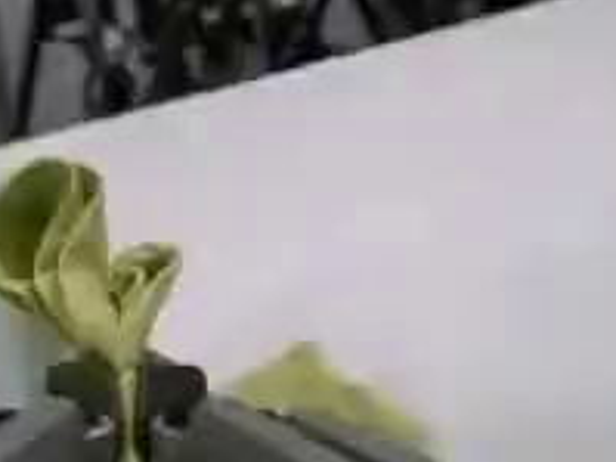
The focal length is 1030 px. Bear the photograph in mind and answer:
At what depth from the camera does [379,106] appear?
2.162 ft

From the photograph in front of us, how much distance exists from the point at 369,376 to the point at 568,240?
0.140 metres

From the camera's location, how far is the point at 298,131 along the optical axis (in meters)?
0.630

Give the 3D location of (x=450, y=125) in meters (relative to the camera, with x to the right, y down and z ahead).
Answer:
(0.079, -0.062, 0.627)

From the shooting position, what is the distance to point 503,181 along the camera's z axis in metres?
0.554

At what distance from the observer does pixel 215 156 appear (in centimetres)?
60.2

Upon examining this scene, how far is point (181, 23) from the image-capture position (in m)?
1.257

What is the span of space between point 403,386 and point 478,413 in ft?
0.093

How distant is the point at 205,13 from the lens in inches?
53.60

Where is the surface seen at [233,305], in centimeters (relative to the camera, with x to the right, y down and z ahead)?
(-3.4, 3.2, 45.5)

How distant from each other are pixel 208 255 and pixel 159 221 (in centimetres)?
4.7

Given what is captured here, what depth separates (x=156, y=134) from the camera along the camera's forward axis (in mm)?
639

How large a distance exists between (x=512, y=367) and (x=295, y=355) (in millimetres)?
78

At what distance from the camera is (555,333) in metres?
0.429

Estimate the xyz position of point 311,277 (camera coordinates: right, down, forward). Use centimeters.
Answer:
(-0.1, 2.0, 47.3)

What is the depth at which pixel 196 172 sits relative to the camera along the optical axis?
0.585 m

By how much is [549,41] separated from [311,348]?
417 mm
